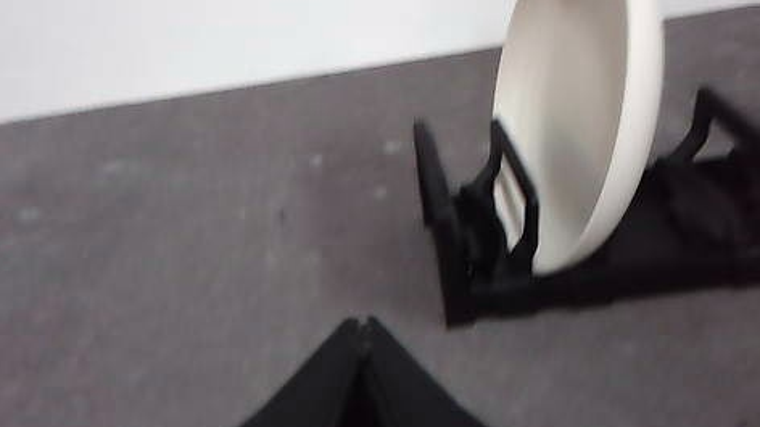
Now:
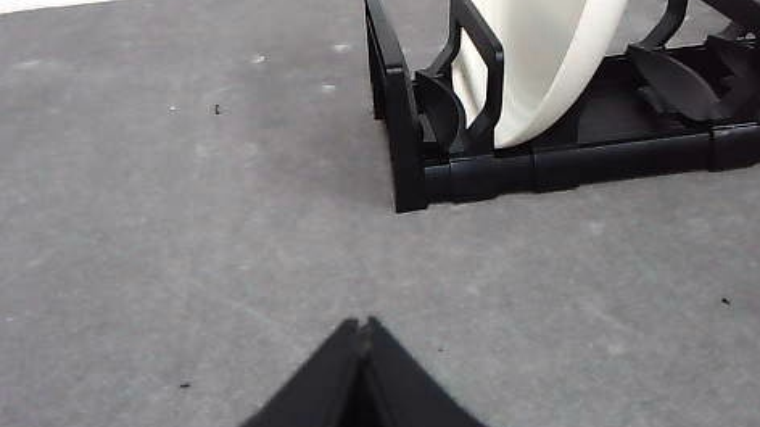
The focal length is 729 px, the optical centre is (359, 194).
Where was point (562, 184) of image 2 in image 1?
[598, 301]
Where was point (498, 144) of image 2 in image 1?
[536, 272]
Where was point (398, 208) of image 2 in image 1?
[448, 324]
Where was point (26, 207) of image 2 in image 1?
[123, 318]
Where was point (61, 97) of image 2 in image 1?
[144, 202]
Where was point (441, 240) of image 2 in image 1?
[489, 358]
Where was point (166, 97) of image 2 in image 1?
[237, 202]
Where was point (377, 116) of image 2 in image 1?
[426, 226]
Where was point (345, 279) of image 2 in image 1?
hidden
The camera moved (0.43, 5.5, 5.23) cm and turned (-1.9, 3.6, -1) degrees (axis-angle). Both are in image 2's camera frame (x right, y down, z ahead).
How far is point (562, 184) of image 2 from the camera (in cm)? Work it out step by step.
In image 1: (598, 301)
Lens distortion: small
With the camera's turn undone = (598, 301) rotated by (1.9, -3.6, 1) degrees = (546, 278)
Shift in y = 278 - 184 = 94 px
Pixels from centre = 278 - 194 = 84 px
Depth = (focal length * move down - pixels from centre * move ahead) / shift = (729 * 5.5 - 84 * 5.23) / 94 = (4009.5 - 439.32) / 94 = 3570.18 / 94 = 38.0 cm
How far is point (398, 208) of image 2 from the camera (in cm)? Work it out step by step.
In image 1: (448, 324)
Lens distortion: small
With the camera's turn undone = (448, 324) rotated by (1.9, -3.6, 1) degrees = (399, 300)
Shift in y = 300 - 208 = 92 px
Pixels from centre = 300 - 194 = 106 px
Depth = (focal length * move down - pixels from centre * move ahead) / shift = (729 * 5.5 - 106 * 5.23) / 92 = (4009.5 - 554.38) / 92 = 3455.12 / 92 = 37.6 cm
